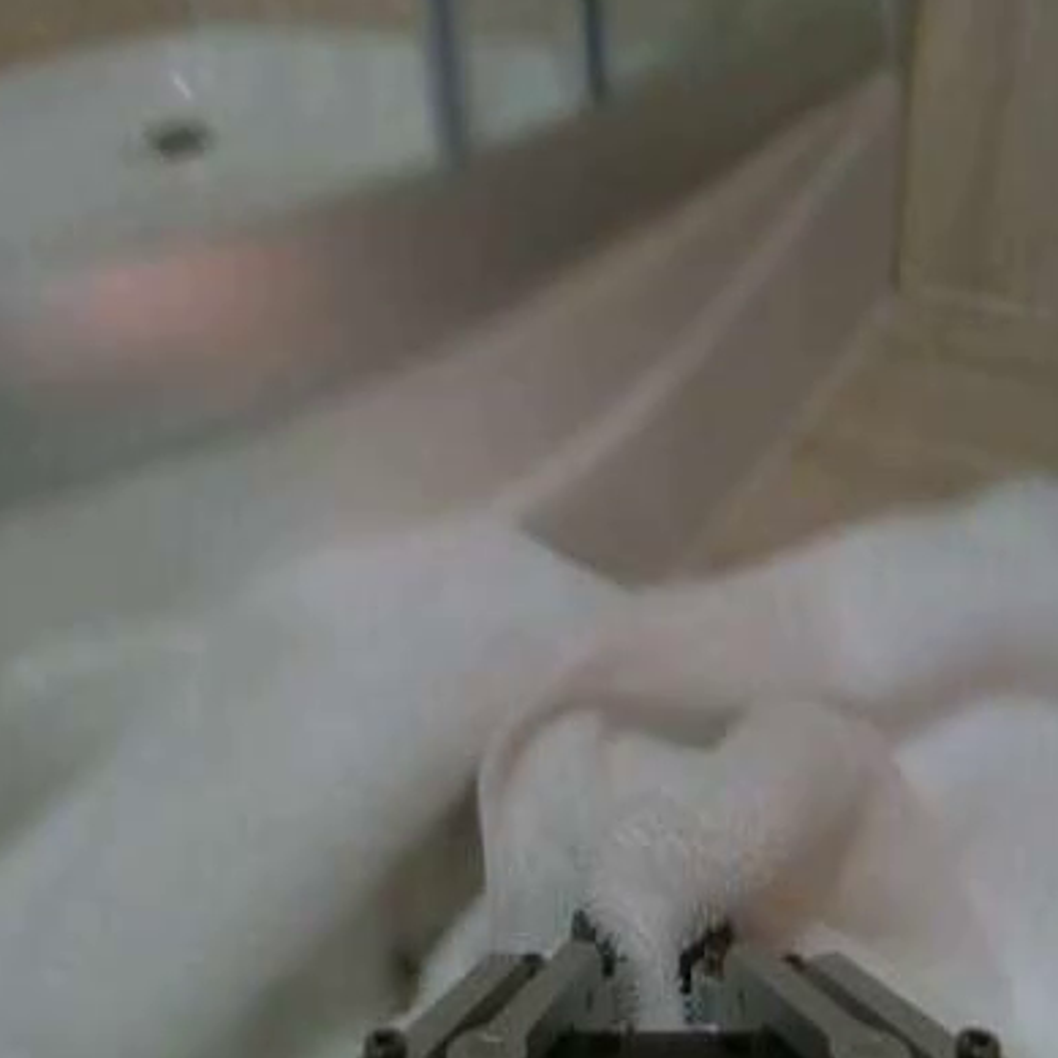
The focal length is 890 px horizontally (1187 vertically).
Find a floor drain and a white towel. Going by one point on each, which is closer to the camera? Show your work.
Floor drain: pixel (180, 137), depth ≈ 89.5 cm
White towel: pixel (931, 749), depth ≈ 24.6 cm
Compare the depths: 24.6 < 89.5
Closer: white towel
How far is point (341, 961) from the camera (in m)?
0.27
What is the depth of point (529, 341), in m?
0.44
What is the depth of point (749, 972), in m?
0.15
